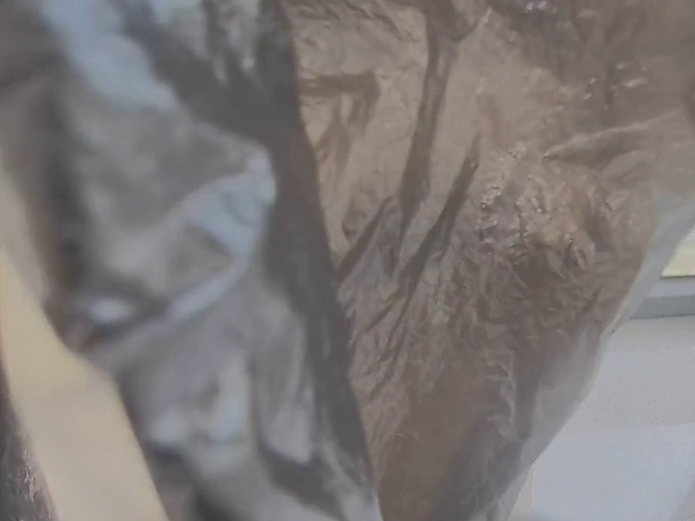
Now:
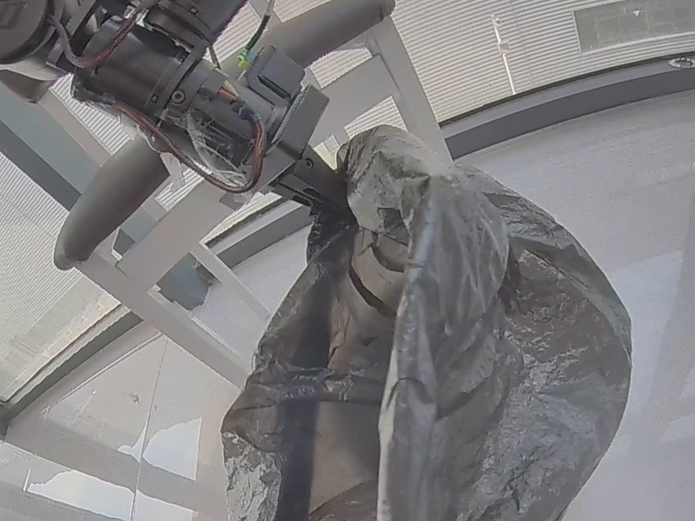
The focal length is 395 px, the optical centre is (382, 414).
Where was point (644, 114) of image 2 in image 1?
out of view
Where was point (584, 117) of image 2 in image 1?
[656, 317]
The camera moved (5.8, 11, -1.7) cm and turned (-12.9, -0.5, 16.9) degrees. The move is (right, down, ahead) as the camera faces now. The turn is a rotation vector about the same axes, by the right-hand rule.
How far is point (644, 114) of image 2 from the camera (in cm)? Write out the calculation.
Same point in image 1: out of view, so can't triangulate
Depth ~ 62.5 cm
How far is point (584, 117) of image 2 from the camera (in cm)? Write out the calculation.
Same point in image 1: (656, 317)
Lens distortion: too large to triangulate
Depth ~ 68.7 cm
